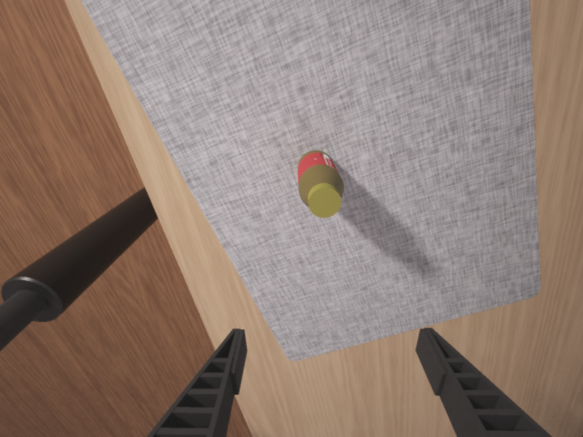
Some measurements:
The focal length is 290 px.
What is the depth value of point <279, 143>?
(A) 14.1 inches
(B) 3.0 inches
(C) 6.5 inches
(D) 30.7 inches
A
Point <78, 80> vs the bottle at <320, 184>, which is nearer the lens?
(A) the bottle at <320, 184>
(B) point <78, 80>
A
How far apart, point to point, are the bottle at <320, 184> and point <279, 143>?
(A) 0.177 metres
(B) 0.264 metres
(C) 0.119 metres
C
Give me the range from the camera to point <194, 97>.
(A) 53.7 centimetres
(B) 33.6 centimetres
B
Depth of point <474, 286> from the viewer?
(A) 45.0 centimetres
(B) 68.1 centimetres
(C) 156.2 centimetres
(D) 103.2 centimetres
A
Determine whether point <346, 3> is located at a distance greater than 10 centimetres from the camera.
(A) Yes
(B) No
A
